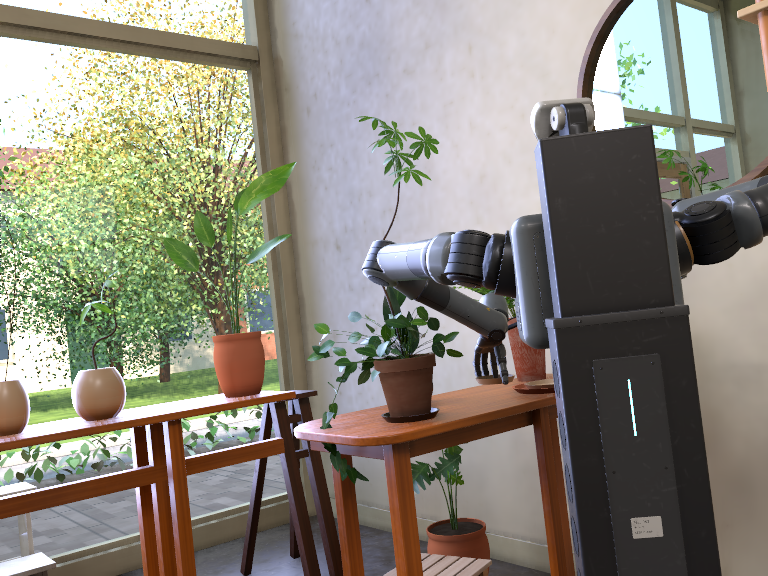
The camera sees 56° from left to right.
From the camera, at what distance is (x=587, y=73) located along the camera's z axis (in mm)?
2384

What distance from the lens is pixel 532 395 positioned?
199.6 cm

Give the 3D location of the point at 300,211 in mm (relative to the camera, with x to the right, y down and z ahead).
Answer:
(-440, -403, 3839)

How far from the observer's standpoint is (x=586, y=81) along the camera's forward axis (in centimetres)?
239.1

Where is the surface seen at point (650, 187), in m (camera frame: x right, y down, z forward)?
(0.428, -0.161, 1.170)

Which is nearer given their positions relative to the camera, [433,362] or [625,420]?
[625,420]

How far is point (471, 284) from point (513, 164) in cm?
138.5

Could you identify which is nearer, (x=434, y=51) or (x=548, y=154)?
(x=548, y=154)

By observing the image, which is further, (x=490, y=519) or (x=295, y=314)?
(x=295, y=314)

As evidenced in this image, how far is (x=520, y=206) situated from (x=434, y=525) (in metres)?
1.215

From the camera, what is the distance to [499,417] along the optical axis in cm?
179.2

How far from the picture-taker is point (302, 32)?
3722 millimetres

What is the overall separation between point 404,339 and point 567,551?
3.829ft

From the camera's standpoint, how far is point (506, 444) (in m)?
2.801

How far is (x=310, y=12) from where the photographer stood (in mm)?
3655

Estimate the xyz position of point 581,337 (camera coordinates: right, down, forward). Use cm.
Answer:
(31.5, 7.9, 116.1)

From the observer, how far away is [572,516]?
47.49 inches

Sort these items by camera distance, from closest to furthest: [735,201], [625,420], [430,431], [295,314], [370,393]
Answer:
[625,420]
[735,201]
[430,431]
[370,393]
[295,314]

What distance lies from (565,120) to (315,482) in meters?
1.952

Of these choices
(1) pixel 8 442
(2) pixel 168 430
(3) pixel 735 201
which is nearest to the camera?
(3) pixel 735 201

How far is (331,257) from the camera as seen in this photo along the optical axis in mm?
3642

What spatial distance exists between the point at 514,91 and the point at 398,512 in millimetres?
1663

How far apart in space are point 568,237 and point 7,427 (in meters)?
1.529
